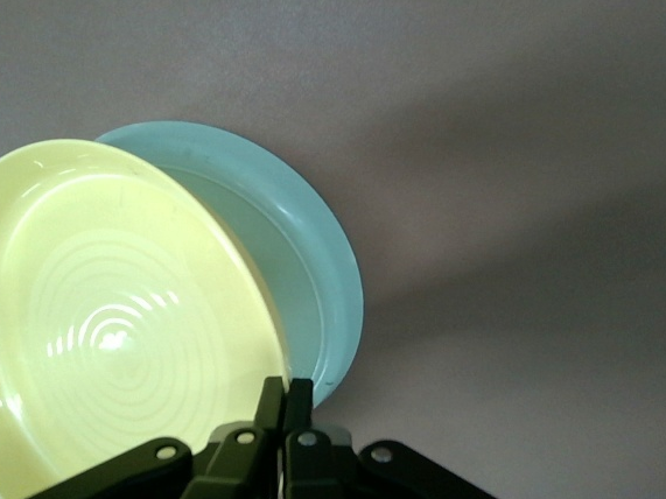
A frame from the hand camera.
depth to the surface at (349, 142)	20 cm
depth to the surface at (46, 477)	21 cm
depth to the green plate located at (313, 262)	21 cm
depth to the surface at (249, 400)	18 cm
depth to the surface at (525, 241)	20 cm
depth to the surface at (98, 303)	19 cm
